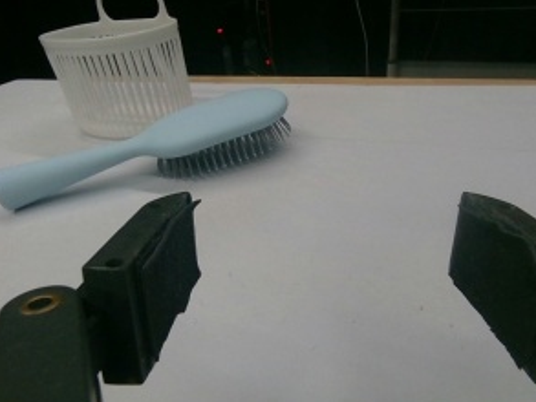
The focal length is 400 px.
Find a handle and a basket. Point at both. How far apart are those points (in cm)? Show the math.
Handle: at (30, 181), depth ≈ 27.8 cm
Basket: at (116, 57), depth ≈ 33.7 cm
Gap in the image plane ≈ 11.5 cm
Depth gap = 33.7 - 27.8 = 5.9 cm
Distance = √(gap in the image plane² + depth gap²) = √(11.5² + 5.9²) = 12.9 cm
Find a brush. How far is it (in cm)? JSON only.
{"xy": [220, 132], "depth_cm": 28.5}
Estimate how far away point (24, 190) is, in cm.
27.8
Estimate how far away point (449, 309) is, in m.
0.18
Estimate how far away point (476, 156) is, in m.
0.29
